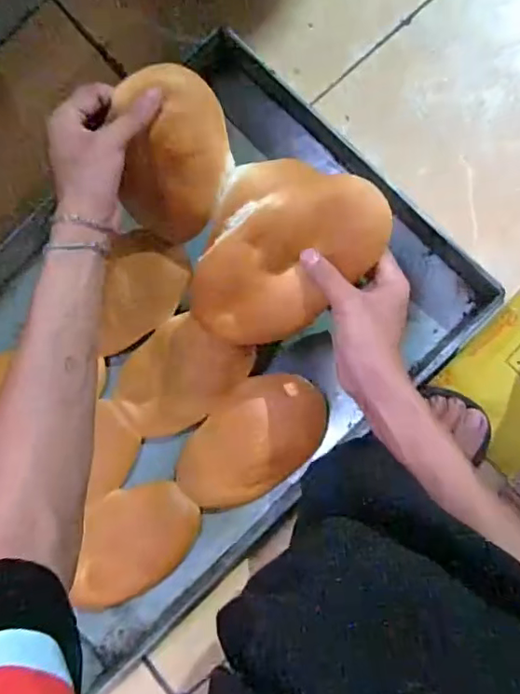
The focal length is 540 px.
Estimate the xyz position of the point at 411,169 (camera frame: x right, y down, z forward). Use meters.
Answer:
(0.173, -0.204, 0.602)

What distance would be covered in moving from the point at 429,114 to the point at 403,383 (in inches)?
14.01

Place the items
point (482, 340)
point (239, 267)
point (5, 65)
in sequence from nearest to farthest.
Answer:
point (239, 267)
point (482, 340)
point (5, 65)

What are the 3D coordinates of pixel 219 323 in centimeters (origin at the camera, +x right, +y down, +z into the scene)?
(-3.6, -2.3, 49.6)

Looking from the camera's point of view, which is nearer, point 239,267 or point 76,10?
point 239,267

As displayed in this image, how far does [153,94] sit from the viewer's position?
0.43 metres

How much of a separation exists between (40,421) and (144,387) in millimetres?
216

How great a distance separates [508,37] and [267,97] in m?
0.28

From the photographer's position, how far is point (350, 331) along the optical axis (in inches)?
17.31

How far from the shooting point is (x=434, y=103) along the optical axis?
0.60 meters

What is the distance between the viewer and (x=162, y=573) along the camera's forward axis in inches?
24.74

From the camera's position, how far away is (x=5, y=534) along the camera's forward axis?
1.159 ft

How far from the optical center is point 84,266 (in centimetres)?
42.8

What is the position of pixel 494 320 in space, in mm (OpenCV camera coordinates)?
(247, -29, 563)

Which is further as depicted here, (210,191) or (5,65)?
(5,65)

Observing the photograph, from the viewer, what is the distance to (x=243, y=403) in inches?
23.10

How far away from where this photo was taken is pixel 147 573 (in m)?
0.63

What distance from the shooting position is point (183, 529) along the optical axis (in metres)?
0.63

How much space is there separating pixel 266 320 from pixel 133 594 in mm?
354

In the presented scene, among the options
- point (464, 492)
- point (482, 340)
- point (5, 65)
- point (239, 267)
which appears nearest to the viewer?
point (464, 492)

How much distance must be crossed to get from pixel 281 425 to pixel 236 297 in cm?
16.2

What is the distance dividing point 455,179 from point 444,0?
0.677ft

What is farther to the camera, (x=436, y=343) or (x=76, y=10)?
(x=76, y=10)
